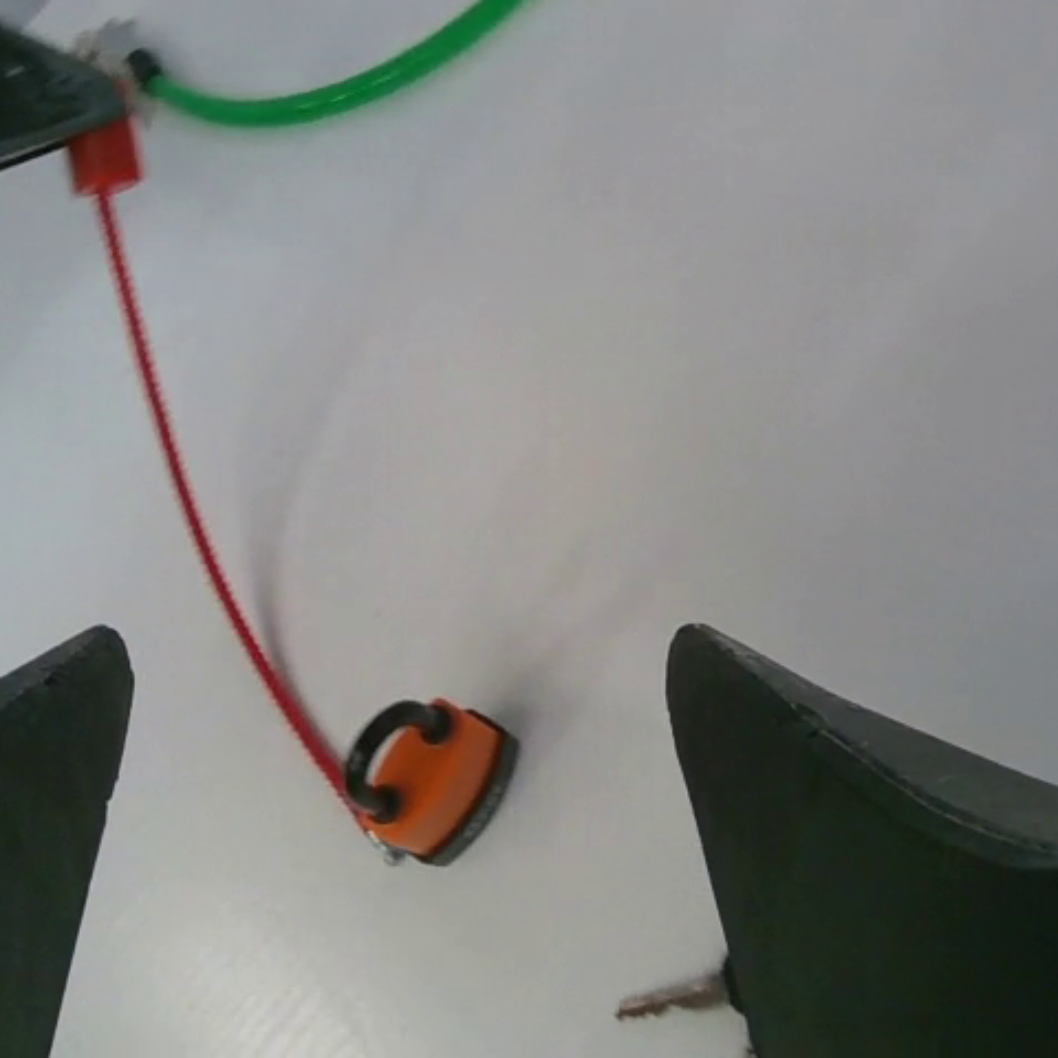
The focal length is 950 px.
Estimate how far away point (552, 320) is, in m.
0.351
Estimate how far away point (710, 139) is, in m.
0.354
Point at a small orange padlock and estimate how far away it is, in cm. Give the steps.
Pixel: (426, 799)
Edge pixels: (390, 846), (459, 708)
Size in pixels = √((459 − 390)² + (846 − 708)²) = 154 px
True size ≈ 4.3 cm
Depth = focal length × true size ÷ size in pixels = 950 × 4.3 ÷ 154 = 26.5 cm
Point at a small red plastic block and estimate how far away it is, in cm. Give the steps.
Pixel: (106, 170)
Edge pixels: (69, 165), (138, 151)
Size in pixels = √((138 − 69)² + (165 − 151)²) = 70 px
True size ≈ 2.1 cm
Depth = focal length × true size ÷ size in pixels = 950 × 2.1 ÷ 70 = 28.5 cm
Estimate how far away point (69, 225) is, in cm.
50.1
